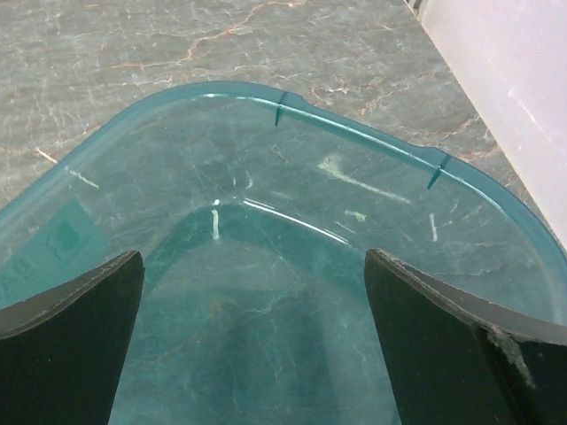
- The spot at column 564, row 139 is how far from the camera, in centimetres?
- About 34.4 cm
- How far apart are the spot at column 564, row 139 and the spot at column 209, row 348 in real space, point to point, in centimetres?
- About 34.1 cm
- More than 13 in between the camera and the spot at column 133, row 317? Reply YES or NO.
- NO
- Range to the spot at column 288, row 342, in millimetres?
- About 232 mm
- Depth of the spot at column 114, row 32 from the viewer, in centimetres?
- About 39.5 cm
